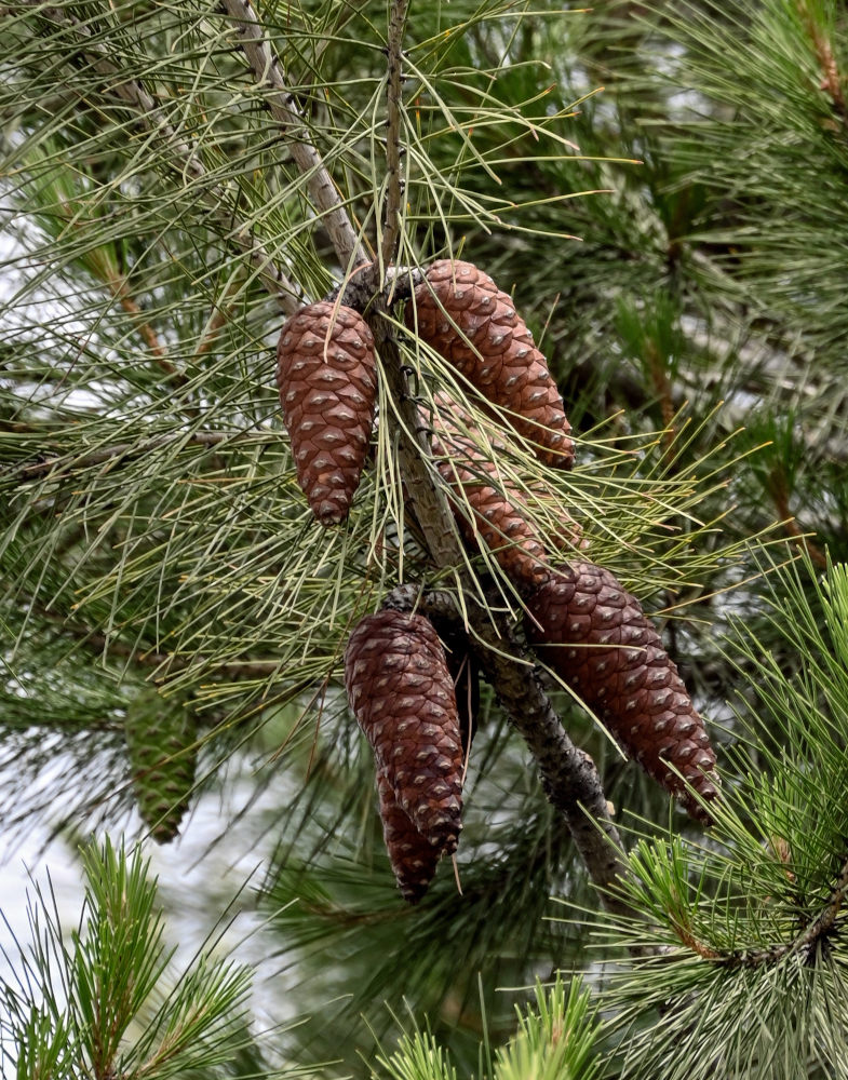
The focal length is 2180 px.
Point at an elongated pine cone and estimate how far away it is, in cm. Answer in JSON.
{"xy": [622, 675], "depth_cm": 75.8}
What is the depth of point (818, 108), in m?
1.010
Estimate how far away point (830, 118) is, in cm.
101.3
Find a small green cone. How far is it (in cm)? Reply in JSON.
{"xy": [161, 760], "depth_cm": 105.1}
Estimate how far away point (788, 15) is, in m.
1.003
